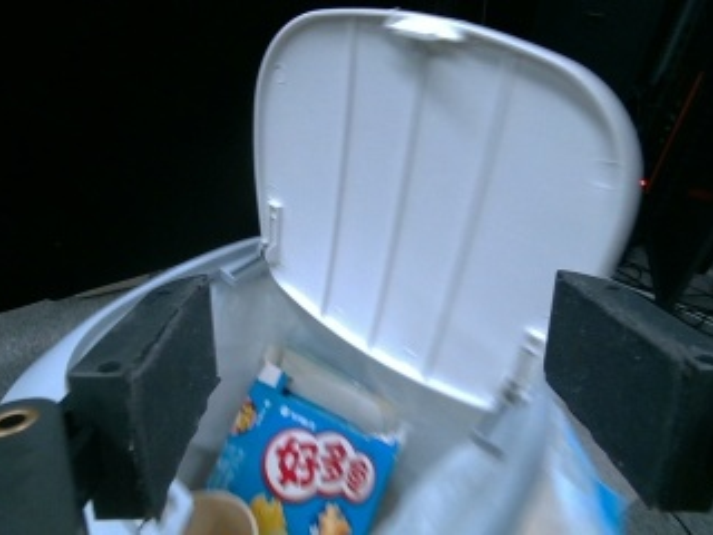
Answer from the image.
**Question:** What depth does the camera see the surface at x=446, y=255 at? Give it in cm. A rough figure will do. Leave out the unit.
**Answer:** 21

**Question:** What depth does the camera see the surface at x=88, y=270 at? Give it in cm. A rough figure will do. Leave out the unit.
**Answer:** 138

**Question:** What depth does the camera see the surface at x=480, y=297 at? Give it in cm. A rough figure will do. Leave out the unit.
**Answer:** 20

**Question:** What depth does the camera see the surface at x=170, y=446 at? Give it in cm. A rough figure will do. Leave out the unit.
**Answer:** 7

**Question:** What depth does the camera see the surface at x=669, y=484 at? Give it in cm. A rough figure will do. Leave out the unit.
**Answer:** 7

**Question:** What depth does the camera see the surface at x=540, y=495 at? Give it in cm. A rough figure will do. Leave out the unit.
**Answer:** 17

